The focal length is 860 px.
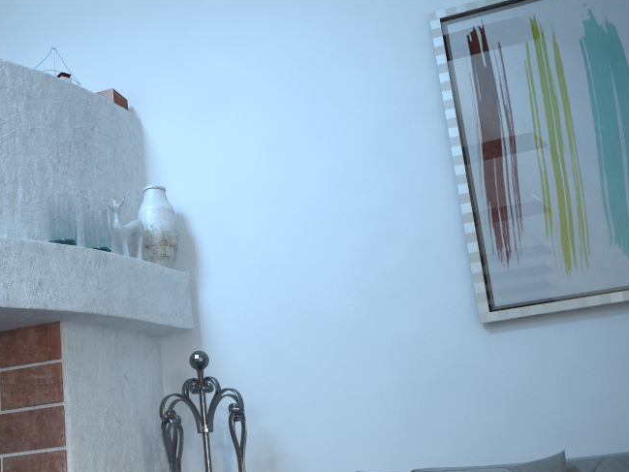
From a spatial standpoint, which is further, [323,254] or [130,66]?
[130,66]

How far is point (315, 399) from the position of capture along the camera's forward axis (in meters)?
3.10

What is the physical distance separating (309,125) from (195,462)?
1.36 metres

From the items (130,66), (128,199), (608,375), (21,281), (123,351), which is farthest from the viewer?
(130,66)

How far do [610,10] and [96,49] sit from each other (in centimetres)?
207

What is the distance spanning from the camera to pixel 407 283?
10.2 feet

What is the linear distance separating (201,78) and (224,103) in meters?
0.16

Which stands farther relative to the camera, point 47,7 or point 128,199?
point 47,7

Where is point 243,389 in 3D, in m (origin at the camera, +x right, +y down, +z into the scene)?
(-0.26, 0.57, 3.18)

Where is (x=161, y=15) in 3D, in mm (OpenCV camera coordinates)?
(-654, -941, 3685)

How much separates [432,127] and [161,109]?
1131 mm

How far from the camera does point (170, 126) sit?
11.6 ft

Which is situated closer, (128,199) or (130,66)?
(128,199)

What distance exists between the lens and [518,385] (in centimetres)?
293

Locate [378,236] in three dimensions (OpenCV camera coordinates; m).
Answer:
(0.23, 0.00, 3.18)

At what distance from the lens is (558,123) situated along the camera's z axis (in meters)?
3.07

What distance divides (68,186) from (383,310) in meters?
1.22

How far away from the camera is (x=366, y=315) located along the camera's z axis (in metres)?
3.13

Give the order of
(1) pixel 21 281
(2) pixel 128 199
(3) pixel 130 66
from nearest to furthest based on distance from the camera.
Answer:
(1) pixel 21 281 → (2) pixel 128 199 → (3) pixel 130 66

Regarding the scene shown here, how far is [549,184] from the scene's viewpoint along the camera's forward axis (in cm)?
303

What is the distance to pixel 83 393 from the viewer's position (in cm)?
283

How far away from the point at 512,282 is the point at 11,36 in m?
2.49

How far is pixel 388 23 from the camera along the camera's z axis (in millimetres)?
3380
